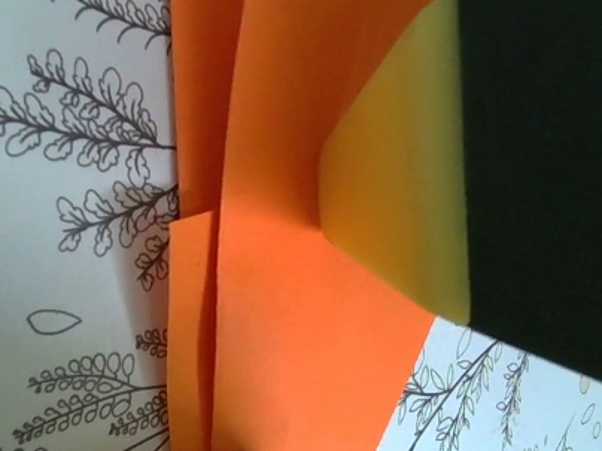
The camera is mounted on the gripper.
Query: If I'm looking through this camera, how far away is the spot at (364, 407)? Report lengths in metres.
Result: 0.114 m
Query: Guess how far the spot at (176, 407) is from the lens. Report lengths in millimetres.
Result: 85 mm
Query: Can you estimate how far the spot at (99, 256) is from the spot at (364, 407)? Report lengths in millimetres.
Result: 63 mm
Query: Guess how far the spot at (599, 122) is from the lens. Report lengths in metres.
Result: 0.056 m
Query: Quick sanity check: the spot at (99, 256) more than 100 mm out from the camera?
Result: no
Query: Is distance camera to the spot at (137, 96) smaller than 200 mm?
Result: yes
